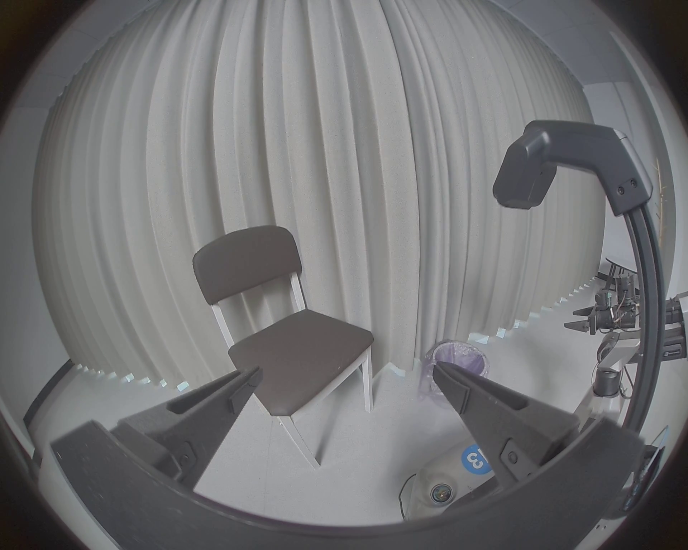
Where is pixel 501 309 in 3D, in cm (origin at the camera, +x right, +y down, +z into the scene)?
(95.6, 21.0, 90.0)

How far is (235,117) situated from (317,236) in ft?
1.842

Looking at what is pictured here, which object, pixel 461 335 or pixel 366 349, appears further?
pixel 461 335

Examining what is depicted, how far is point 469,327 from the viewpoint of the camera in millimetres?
954

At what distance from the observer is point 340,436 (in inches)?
23.81

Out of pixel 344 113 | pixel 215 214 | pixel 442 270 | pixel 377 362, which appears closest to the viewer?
pixel 344 113

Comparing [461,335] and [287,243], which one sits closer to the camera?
[287,243]

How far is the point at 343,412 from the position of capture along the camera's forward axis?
0.713m

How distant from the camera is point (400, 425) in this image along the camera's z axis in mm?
615

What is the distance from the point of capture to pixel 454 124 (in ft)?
1.834

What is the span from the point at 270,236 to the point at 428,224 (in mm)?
623

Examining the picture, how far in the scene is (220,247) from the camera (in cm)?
53.8

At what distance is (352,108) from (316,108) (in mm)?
141

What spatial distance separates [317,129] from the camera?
1.872 ft

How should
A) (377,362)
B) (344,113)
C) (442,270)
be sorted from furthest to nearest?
(377,362) > (442,270) > (344,113)

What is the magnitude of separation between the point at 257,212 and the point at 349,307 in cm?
55.9

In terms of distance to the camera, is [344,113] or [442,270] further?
[442,270]

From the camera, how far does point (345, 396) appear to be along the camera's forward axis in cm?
79.9

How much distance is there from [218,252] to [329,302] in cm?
47.7

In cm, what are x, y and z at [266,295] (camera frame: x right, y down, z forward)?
(-31.7, 8.4, 72.7)

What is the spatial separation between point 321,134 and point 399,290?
708 mm

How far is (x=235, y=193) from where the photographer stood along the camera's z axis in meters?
0.590

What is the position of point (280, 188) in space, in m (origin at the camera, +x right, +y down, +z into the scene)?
(-0.241, -0.330, 0.650)
